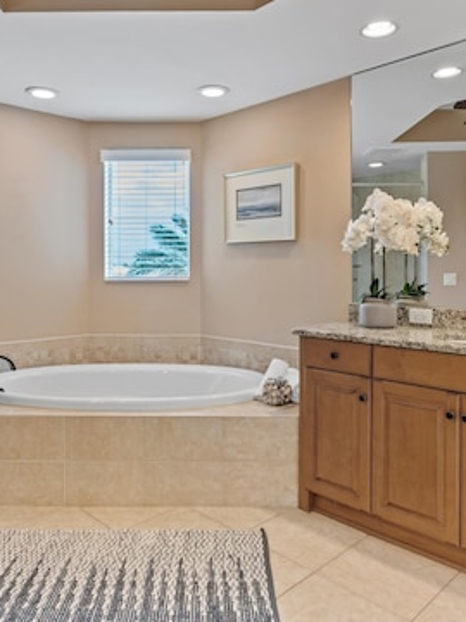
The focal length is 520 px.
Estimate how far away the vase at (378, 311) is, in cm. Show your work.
Opposite edges: (357, 314), (398, 314)
Actual size ≈ 20.1 cm
Size in the image = 398 - 357 = 41 px
Depth = focal length × actual size / size in the image = 520 × 20.1 / 41 = 254.9 cm
